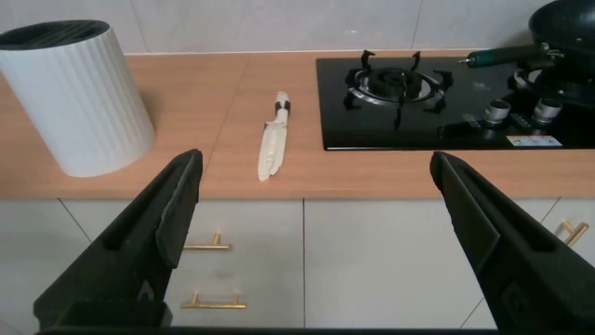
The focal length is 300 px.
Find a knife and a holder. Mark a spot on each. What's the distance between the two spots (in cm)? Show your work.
Knife: at (272, 147), depth ≈ 51.3 cm
Holder: at (78, 98), depth ≈ 41.3 cm
Difference in the image plane ≈ 26.6 cm
Depth difference = 51.3 − 41.3 = 10.0 cm
Straight-line distance = √(difference in the image plane² + depth difference²) = √(26.6² + 10.0²) = 28.4 cm
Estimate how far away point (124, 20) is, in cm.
88.8
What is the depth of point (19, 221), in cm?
54.1
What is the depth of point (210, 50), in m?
0.946
